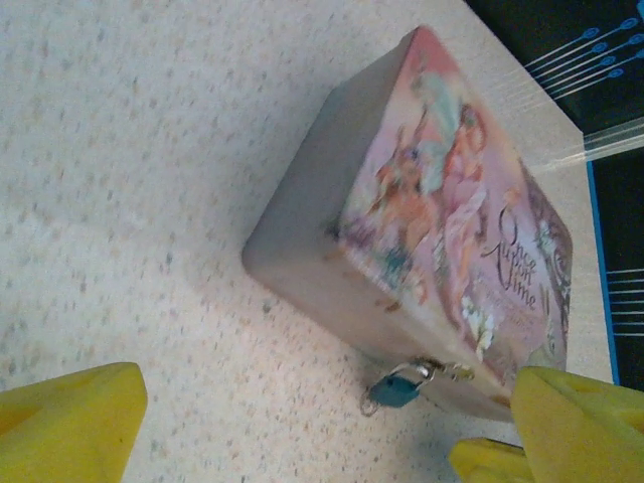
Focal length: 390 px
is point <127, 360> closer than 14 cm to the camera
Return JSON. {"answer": false}
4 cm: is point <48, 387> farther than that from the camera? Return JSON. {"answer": true}
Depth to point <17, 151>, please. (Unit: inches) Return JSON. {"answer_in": 6.7}
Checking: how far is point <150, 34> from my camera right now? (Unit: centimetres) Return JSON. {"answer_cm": 21.8}
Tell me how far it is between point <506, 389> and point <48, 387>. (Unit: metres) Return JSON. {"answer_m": 0.237}
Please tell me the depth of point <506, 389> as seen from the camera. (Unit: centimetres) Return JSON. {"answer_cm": 23.5}
